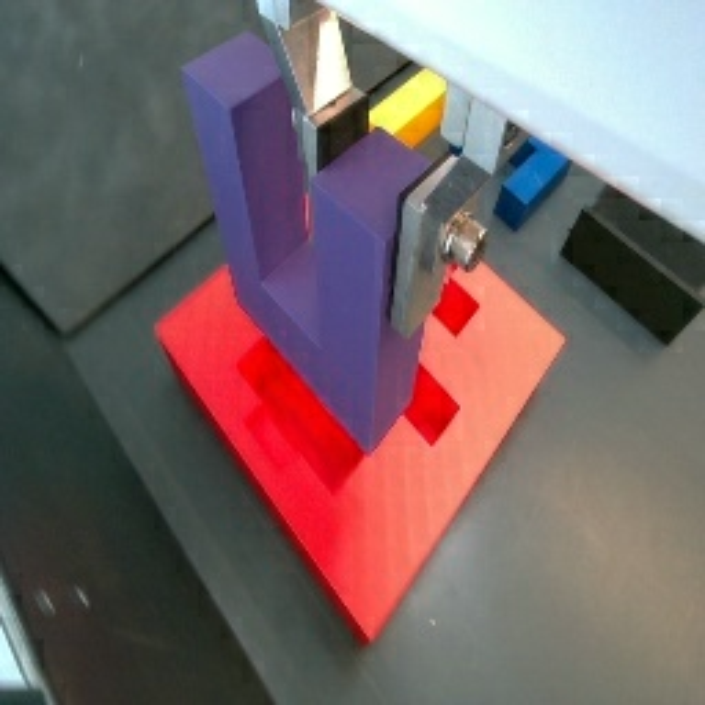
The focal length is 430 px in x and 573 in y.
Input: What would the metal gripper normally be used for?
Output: Grasping and moving objects
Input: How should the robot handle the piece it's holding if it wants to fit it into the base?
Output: Align it with the slots, then lower gently
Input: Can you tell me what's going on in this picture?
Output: A robot gripper is holding a purple U-shaped block over a red base with cut-out slots, with yellow, blue and black pieces in the background.
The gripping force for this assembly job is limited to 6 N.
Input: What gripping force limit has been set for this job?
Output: The gripping force limit is 6 N.
Input: Is the camera more than 20 centimetres away from the matte purple U-shaped block @ [320, 262]?
Output: No.
Input: depth of the point at [397, 213]
Output: Around 12.9 centimetres.
